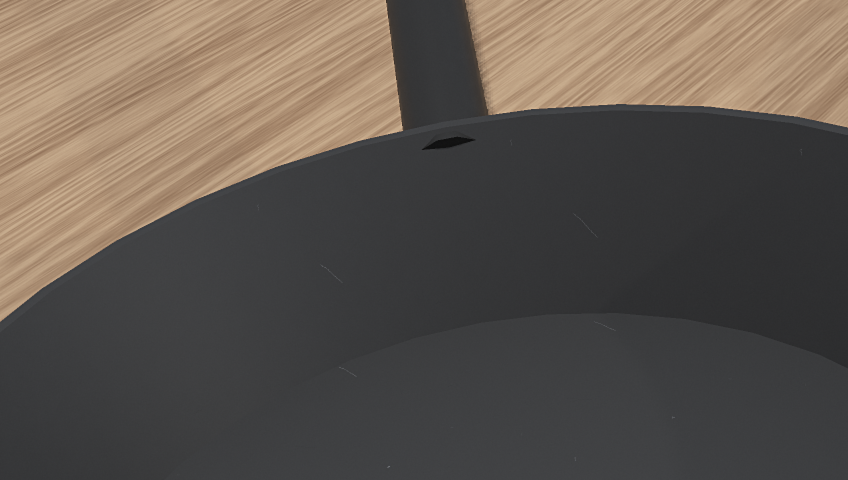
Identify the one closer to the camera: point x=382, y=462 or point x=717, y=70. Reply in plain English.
Closer: point x=382, y=462

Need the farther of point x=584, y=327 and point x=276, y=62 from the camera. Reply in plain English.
That's point x=276, y=62.

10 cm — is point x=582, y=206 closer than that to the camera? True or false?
False

